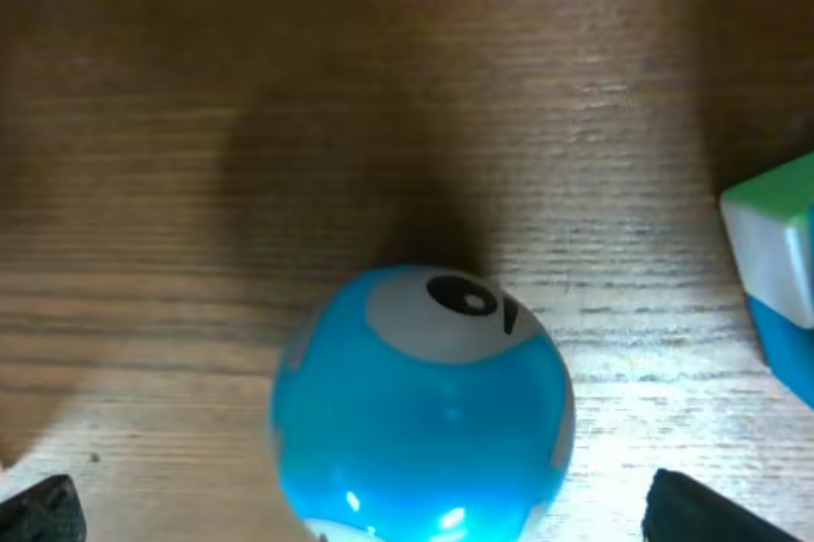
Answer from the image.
If this image had been mistakenly mirrored left-to-right, on which side of the blue ball would the colour cube located at (x=809, y=213) appear, right or left?
left
Imagine wiping the image blank with a sideways stroke beginning at the left border. Does the colour cube located at (x=809, y=213) vanish ahead of the centre point?
no
If rows were numbered upward starting from the bottom edge, which of the blue ball or the colour cube located at (x=809, y=213) would be in a higher-numbered row?
the colour cube
